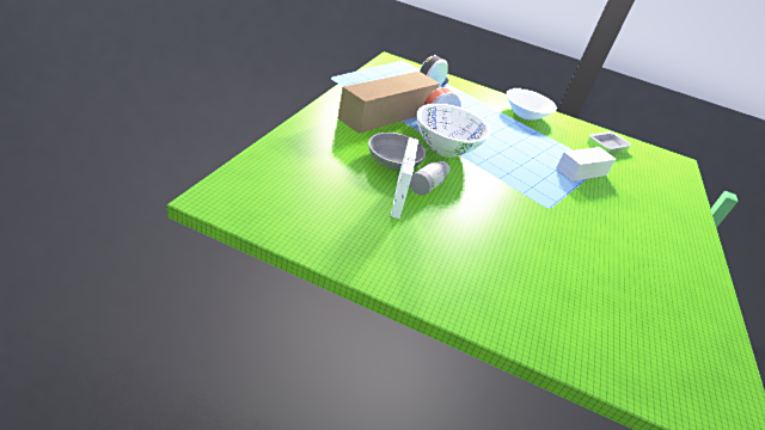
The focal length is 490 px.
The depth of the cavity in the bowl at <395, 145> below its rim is 1.1 in.
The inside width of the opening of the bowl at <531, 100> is 5.1 in.
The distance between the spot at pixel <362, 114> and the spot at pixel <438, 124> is 7.1 in.
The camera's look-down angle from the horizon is 37°.
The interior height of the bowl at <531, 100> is 1.5 in.
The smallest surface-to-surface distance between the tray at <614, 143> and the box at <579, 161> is 3.1 in.
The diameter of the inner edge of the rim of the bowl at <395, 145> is 4.3 in.
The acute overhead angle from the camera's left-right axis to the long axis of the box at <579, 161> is 27°.
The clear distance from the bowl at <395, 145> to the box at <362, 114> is 2.2 in.
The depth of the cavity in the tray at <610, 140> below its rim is 0.5 in.
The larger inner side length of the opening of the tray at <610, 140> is 3.3 in.
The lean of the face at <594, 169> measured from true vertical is 1°.
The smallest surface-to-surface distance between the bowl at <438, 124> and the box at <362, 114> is 2.3 in.
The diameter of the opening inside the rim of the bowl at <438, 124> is 6.0 in.
